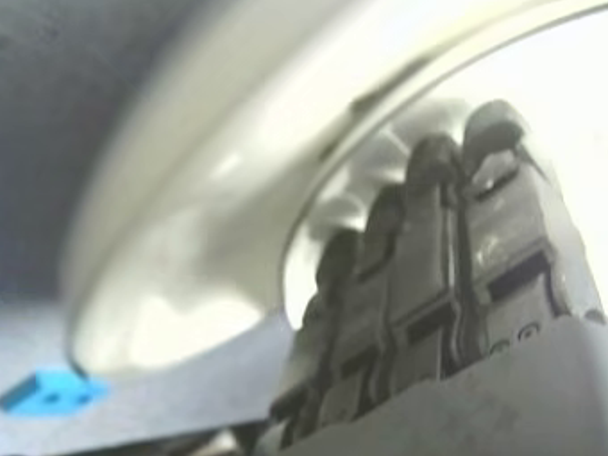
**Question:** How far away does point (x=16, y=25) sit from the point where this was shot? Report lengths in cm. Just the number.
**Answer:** 11.8

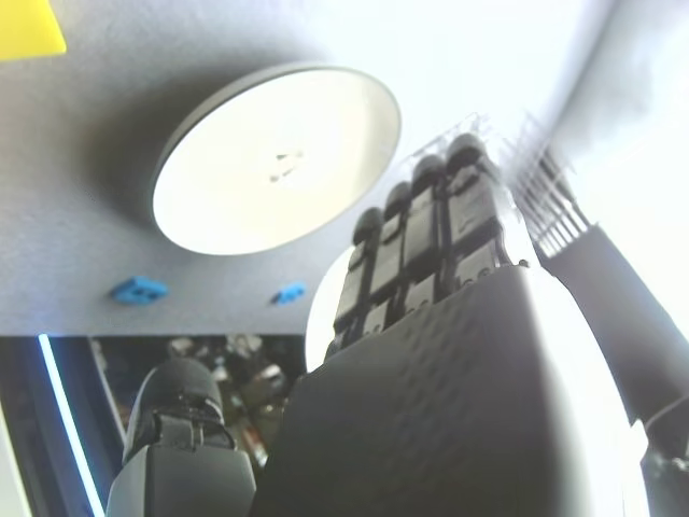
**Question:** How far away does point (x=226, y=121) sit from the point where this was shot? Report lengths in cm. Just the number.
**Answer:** 20.6

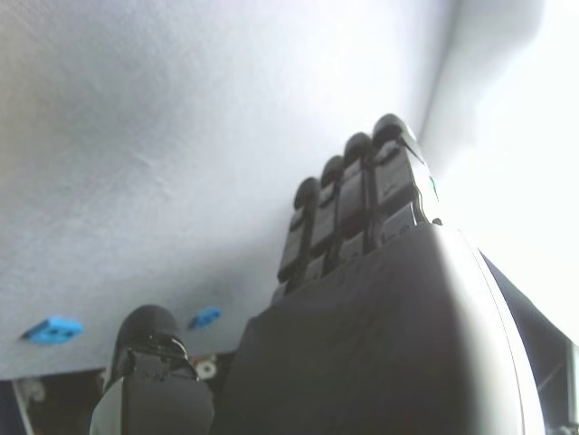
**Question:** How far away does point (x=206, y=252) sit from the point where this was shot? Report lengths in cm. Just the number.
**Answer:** 35.6

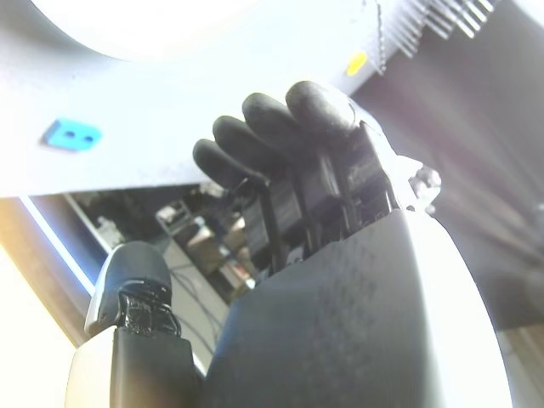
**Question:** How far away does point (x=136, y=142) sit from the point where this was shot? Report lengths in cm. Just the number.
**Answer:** 32.5

